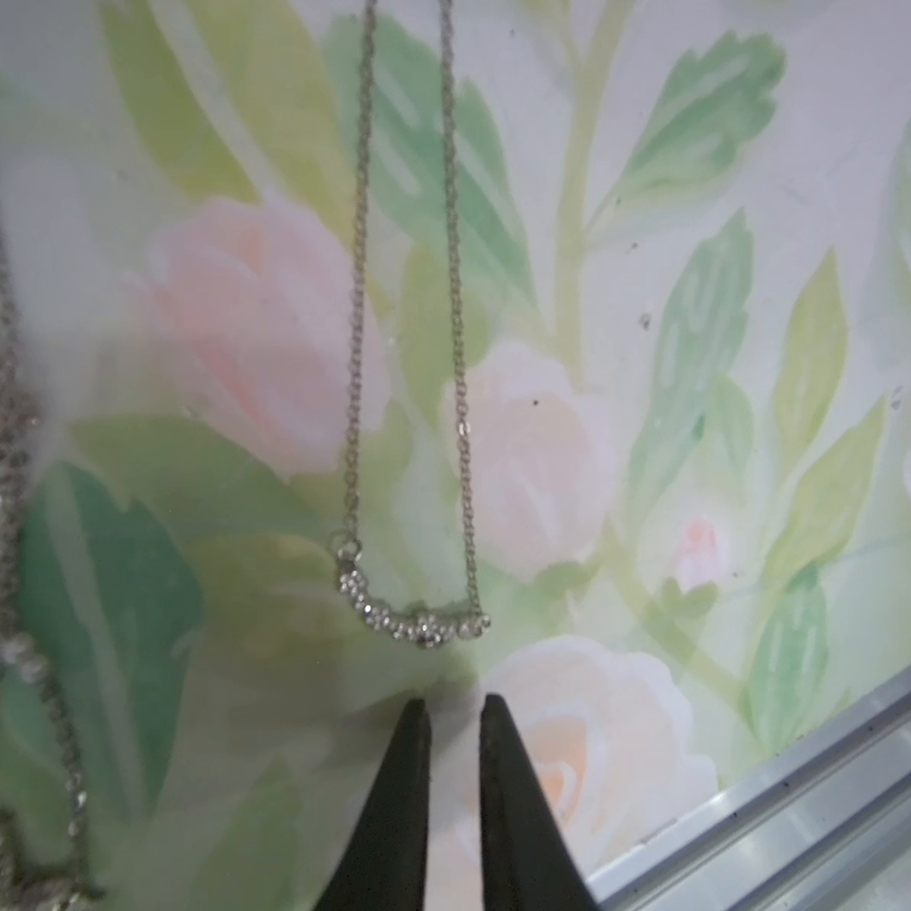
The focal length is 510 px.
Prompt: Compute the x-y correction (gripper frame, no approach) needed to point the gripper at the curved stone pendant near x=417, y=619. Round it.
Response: 1 cm left, then 2 cm up

